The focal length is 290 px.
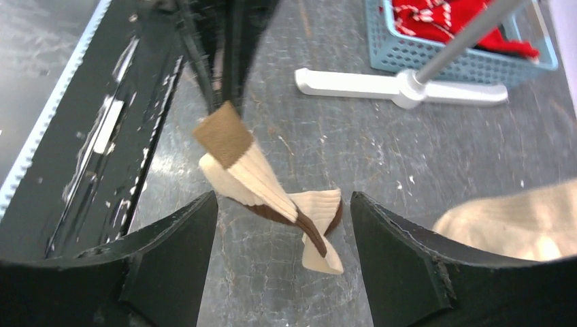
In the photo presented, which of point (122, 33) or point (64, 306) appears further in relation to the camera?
point (122, 33)

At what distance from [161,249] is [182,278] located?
0.021 metres

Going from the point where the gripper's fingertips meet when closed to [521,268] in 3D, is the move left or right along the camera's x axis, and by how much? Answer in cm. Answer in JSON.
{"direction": "right", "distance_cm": 3.6}

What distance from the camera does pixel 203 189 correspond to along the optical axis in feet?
1.168

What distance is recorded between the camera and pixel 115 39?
1.283ft

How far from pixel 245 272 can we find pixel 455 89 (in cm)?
43.1

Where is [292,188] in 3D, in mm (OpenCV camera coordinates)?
(8, 31, 382)

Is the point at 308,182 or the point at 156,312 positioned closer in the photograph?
the point at 156,312

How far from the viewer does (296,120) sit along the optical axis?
1.366 ft

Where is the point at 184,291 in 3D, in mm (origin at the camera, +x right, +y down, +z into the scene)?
(-35, 44, 100)

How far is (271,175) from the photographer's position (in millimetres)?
172

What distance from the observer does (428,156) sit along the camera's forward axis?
447 millimetres

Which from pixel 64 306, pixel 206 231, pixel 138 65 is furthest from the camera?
pixel 138 65

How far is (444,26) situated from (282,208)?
422mm

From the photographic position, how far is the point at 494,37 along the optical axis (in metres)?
0.453

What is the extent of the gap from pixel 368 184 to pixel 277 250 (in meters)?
0.156

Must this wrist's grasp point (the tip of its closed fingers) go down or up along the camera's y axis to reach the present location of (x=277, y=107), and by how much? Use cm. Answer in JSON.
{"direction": "up", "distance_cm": 9.7}

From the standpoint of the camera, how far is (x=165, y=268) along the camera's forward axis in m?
0.085

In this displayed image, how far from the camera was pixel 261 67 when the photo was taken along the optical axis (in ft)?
1.420

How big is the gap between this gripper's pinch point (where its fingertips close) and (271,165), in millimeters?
237

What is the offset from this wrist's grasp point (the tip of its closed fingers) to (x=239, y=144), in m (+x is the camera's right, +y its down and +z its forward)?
(-0.024, -0.027, 0.010)

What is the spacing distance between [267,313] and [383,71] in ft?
1.302

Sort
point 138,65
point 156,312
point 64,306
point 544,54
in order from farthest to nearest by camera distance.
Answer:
point 544,54, point 138,65, point 156,312, point 64,306

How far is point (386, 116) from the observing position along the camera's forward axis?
1.490 feet

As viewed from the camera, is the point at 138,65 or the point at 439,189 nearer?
the point at 138,65

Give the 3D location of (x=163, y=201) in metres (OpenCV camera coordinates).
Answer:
(-0.144, 0.043, 0.341)
